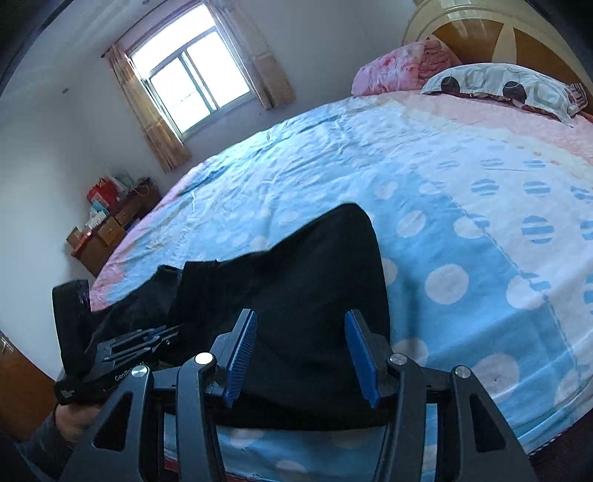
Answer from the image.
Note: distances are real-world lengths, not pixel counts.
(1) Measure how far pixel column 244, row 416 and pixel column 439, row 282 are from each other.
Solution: Straight line: 16.7 cm.
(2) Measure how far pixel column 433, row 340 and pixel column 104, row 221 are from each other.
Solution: Straight line: 240.0 cm.
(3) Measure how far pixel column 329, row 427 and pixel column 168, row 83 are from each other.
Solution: Straight line: 294.6 cm.
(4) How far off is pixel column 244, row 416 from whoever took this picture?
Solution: Pixel column 244, row 416 sits about 13.1 cm away.
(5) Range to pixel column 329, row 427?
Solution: It's about 11.3 cm away.
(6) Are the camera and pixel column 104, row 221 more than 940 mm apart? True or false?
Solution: true
